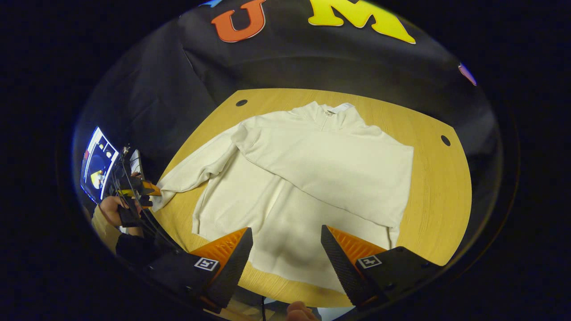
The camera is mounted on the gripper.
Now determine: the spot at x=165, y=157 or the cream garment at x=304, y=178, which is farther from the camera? spot at x=165, y=157
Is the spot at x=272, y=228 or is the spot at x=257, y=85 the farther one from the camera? spot at x=257, y=85
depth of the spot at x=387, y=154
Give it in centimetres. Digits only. 28.5
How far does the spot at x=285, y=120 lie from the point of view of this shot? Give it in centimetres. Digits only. 41.8
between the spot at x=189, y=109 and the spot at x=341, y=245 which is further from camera spot at x=189, y=109
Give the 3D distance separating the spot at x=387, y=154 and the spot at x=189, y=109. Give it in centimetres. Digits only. 96.4
